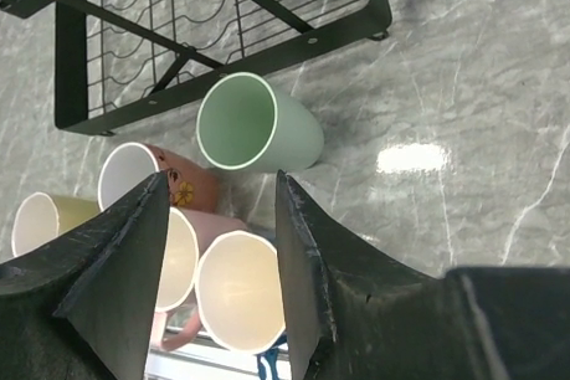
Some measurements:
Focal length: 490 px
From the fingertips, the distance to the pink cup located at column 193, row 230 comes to 244 millimeters.
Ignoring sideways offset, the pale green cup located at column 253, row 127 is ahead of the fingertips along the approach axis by 197 millimeters.
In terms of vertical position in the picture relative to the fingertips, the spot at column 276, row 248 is further down.
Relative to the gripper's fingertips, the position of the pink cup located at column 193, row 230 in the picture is lower.
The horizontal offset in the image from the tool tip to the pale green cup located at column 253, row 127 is 19 millimeters right.
